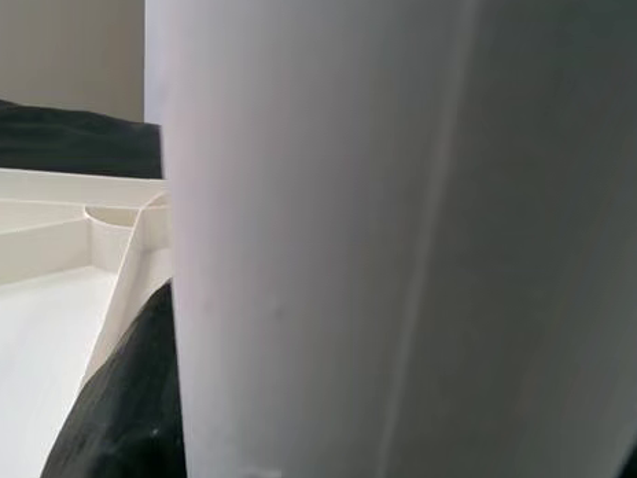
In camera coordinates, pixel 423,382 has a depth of 5 cm.
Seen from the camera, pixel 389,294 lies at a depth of 5 cm.
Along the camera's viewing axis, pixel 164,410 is 6 cm out.
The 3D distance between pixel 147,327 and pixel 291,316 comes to 3 cm.
